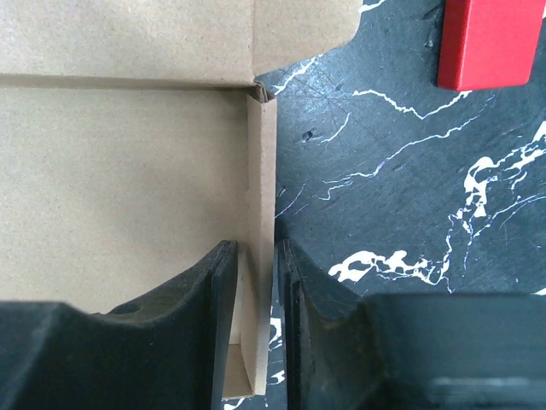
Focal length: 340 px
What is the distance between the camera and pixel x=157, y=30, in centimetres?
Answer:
Around 9.7 centimetres
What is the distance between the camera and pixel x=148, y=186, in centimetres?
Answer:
Around 13.4 centimetres
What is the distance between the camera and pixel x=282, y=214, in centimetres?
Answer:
Around 15.0 centimetres
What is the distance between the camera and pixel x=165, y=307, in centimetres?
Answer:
Around 7.4 centimetres
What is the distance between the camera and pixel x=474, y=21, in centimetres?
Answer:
Around 11.1 centimetres
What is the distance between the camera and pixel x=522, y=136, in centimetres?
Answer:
Around 14.6 centimetres
